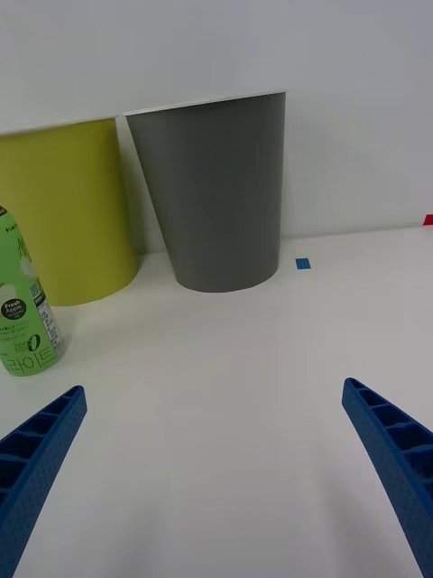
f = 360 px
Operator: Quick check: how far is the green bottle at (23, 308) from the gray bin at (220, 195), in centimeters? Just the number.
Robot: 23.8
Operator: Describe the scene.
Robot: A yellow bin and a gray bin stand side by side at the back of a white surface, with a green drink container at the left edge. Small blue and red marks are visible to the right of the bins. Two blue gripper fingers reach in from the lower corners.
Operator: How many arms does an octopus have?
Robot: An octopus has eight arms.
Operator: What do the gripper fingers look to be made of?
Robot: They look like they're made of blue plastic or a rubbery material.
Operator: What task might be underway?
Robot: It's not certain, but the robot may be about to sort items into the bins.
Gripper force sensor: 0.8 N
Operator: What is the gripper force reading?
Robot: The gripper force sensor reads 0.8 N.
